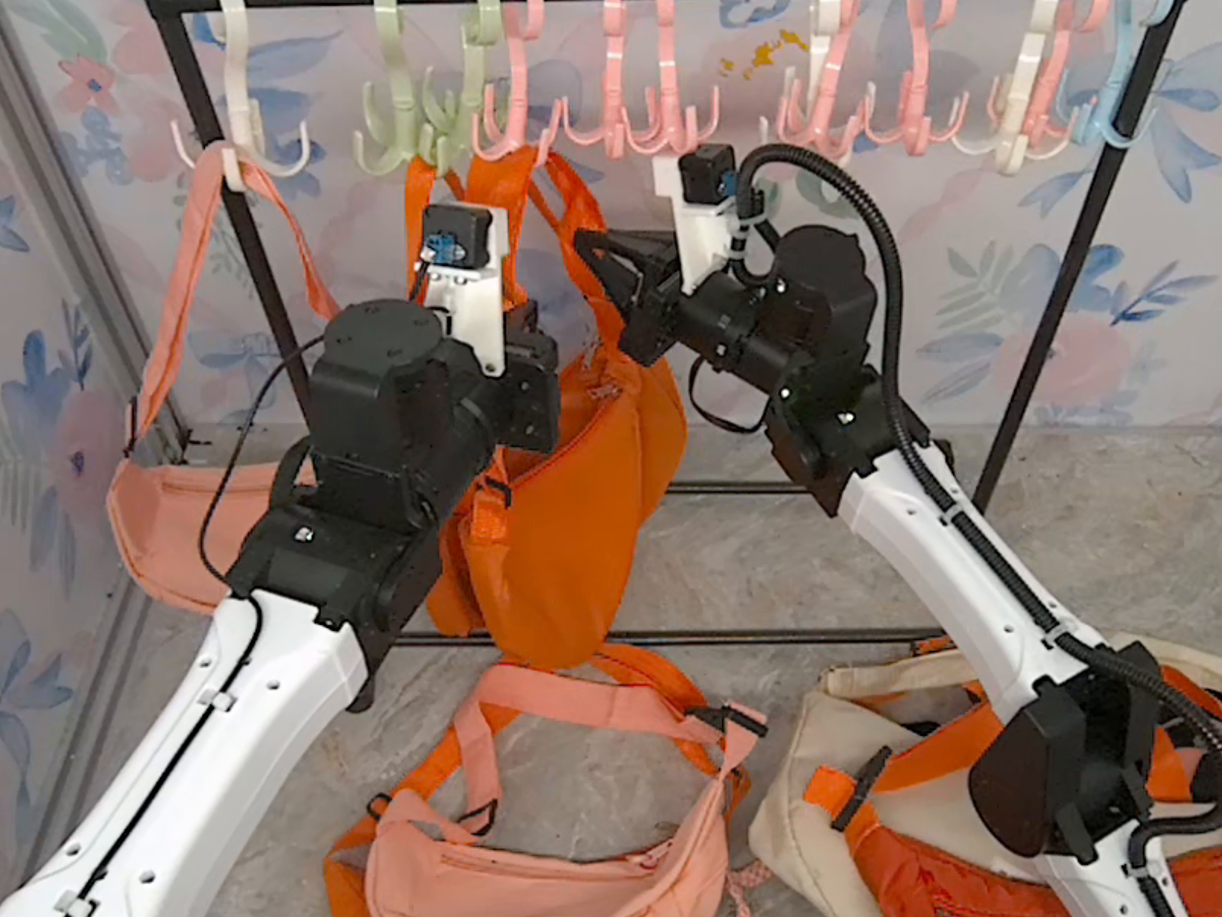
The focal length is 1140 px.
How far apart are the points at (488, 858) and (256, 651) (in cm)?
43.8
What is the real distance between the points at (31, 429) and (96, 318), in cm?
15.3
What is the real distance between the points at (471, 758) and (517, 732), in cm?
5.7
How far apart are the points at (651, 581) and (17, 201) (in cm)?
66.0
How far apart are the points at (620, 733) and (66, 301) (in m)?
0.664
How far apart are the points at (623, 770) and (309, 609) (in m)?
0.511
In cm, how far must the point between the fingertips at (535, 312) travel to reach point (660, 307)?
8.4
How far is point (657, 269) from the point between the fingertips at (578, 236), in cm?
8.5
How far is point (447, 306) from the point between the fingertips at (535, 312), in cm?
13.1
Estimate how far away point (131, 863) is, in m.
0.444
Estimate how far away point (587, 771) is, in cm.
98.7
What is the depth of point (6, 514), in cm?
97.5
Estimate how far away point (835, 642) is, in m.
1.063
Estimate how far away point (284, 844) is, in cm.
93.9
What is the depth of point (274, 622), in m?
0.516
